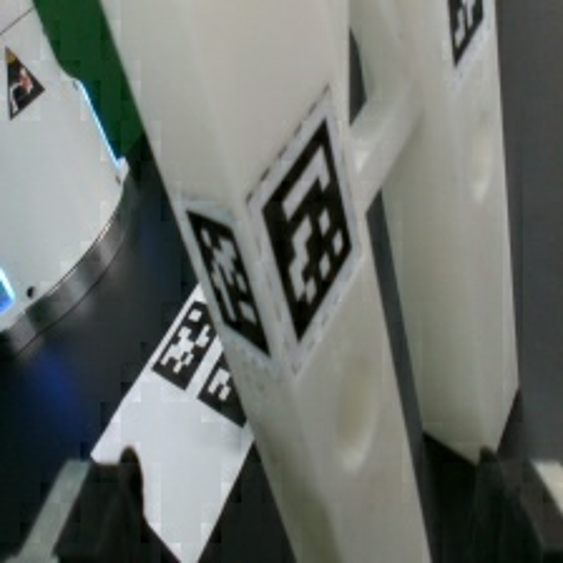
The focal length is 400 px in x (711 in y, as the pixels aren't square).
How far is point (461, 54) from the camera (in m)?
0.120
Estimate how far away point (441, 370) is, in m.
0.159
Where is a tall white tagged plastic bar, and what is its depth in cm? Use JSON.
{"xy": [446, 207], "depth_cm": 13.1}
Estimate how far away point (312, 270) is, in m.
0.087
